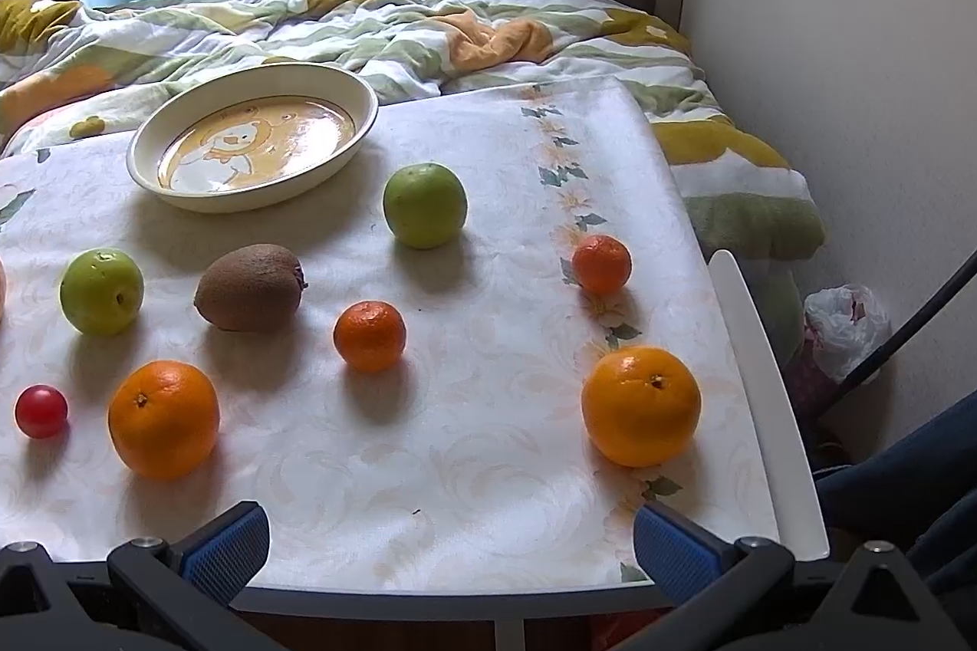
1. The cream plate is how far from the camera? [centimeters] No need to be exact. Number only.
42
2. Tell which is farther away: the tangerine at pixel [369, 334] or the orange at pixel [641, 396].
tangerine
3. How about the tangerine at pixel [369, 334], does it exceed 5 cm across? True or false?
False.
